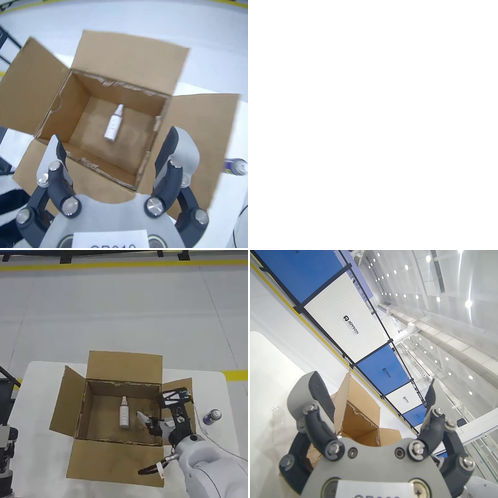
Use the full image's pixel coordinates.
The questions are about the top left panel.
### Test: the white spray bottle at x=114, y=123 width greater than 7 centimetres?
No

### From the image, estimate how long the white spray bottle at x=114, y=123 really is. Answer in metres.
Maybe 0.138 metres.

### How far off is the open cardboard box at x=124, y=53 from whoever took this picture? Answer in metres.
0.297 metres from the camera.

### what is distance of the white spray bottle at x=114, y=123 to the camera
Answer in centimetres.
It's about 40.6 centimetres away.

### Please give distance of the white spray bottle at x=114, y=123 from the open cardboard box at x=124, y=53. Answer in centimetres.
22.0 centimetres

